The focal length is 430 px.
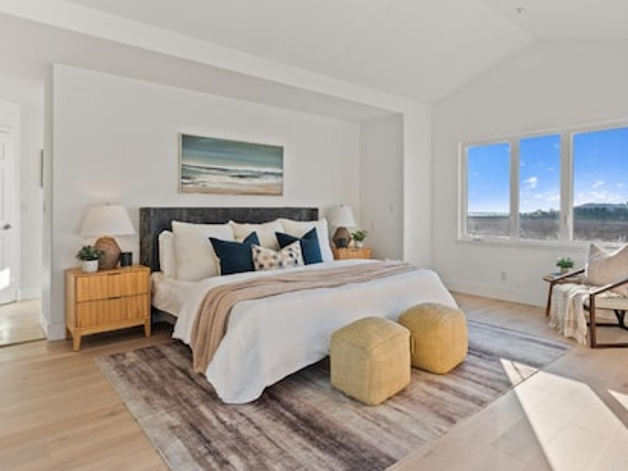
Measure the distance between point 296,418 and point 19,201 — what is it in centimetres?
520

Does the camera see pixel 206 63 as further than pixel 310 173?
No

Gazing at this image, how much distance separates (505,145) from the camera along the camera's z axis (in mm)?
5139

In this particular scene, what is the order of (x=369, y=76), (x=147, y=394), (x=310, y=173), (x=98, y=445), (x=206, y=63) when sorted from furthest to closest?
1. (x=310, y=173)
2. (x=369, y=76)
3. (x=206, y=63)
4. (x=147, y=394)
5. (x=98, y=445)

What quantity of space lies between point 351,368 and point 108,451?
1.30 metres

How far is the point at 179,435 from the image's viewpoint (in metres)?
2.39

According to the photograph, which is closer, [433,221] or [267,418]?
[267,418]

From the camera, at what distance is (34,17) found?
10.3 ft

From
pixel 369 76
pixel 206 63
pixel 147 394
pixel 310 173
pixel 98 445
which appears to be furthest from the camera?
pixel 310 173

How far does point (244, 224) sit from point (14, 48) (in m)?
2.43

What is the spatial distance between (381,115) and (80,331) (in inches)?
164

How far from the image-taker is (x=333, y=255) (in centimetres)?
529

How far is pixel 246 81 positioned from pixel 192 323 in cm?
244

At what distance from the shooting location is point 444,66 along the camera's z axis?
16.1 ft

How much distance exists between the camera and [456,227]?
5.71 meters

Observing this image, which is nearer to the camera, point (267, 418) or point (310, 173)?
point (267, 418)

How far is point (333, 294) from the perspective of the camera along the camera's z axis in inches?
124

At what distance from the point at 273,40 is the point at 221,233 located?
1.91 m

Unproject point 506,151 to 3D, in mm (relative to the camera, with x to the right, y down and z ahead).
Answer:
(2419, -1049, 5130)

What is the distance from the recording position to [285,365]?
2858 mm

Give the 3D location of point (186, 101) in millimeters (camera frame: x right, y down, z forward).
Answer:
(-1347, -1453, 4750)

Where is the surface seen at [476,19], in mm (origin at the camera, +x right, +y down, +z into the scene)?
(1641, -2182, 4097)

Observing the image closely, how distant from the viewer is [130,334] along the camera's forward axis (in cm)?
426
